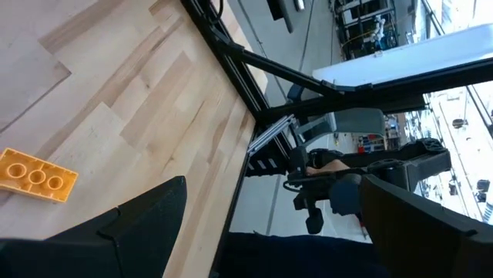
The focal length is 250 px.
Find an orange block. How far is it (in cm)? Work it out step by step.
Position in the image: (33, 177)
Edges: (28, 194), (41, 159)
Apparent size = √((41 − 28)² + (194 − 159)²) = 37 px
Actual size ≈ 3.3 cm
Distance from the camera = focal length × actual size ÷ apparent size = 250 × 3.3 ÷ 37 = 22.3 cm
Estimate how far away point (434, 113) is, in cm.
428.7
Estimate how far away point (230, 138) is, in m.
0.567
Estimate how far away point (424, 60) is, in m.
3.423
